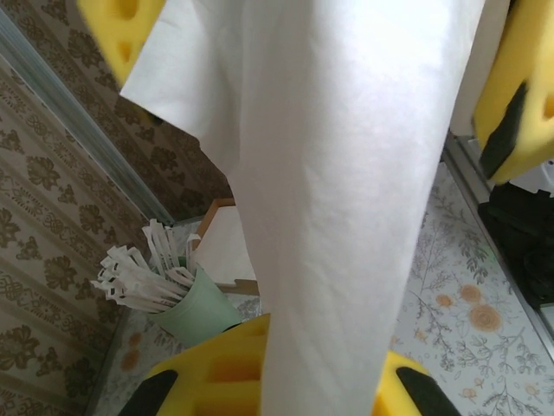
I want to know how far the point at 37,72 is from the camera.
About 649 mm.
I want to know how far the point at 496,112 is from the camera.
About 85 mm.
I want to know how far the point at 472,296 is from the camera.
About 500 mm.
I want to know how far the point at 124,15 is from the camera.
About 93 mm.
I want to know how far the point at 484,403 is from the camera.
About 409 mm.
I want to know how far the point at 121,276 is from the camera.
About 434 mm.
